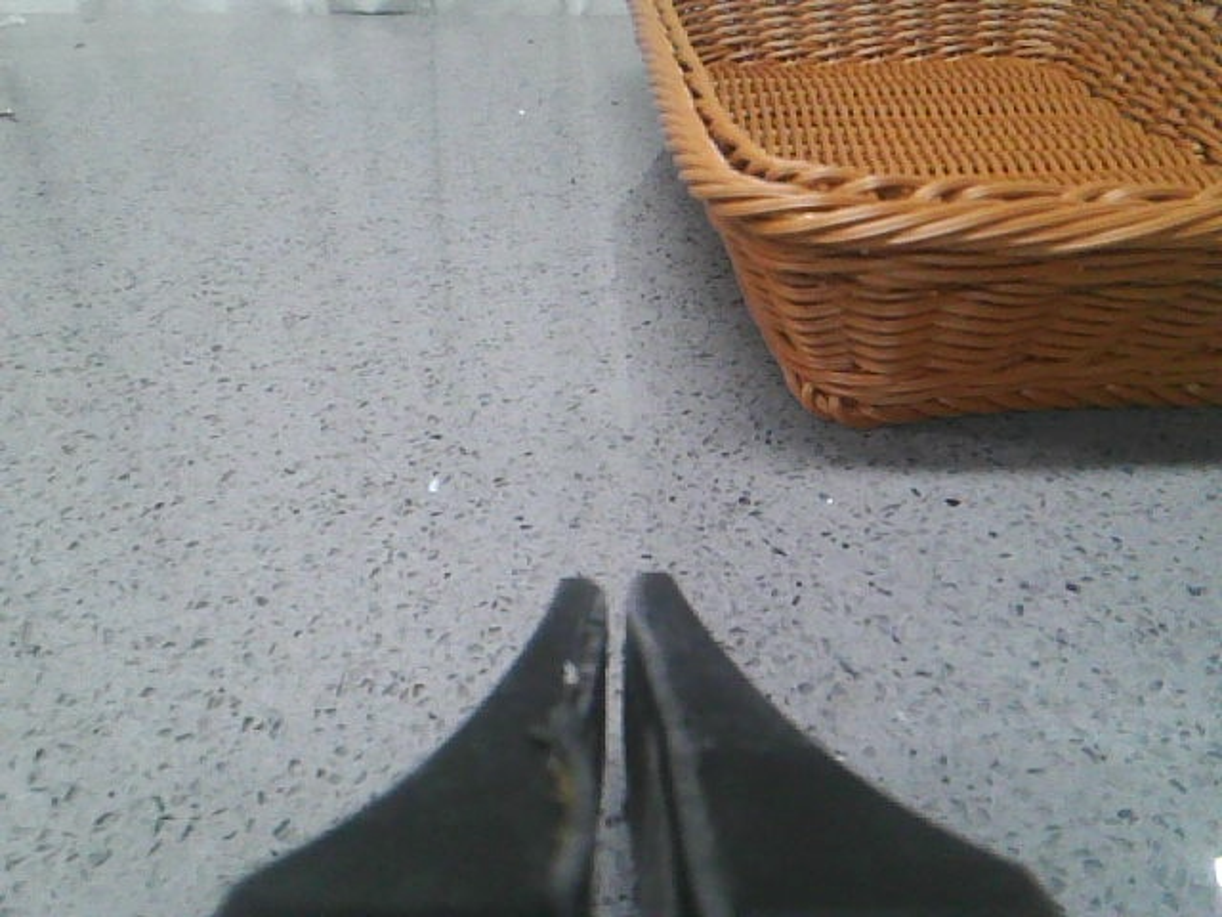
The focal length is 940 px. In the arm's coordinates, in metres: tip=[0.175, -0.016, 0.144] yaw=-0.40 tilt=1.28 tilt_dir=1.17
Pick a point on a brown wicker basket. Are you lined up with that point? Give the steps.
Brown wicker basket: at (955, 230)
Spot straight below the gripper: (598, 853)
Gap right in the picture ≈ 0.060 m
Gap up in the picture ≈ 0.081 m
Picture right, in the arm's axes = (cos(yaw), sin(yaw)) = (cos(-0.40), sin(-0.40)) = (0.921, -0.389)
Picture up, in the arm's axes = (-sin(yaw), cos(yaw)) = (0.389, 0.921)
Move = gap right · picture right + gap up · picture up = 0.060 · (0.921, -0.389) + 0.081 · (0.389, 0.921) = (0.087, 0.051) m
Goal = tip + move = (0.175, -0.016) + (0.087, 0.051) = (0.262, 0.035) m
Length of the move = √(0.087² + 0.051²) = 0.101 m
Lined up (within 0.02 m)? 0.101 ≥ 0.02, so no
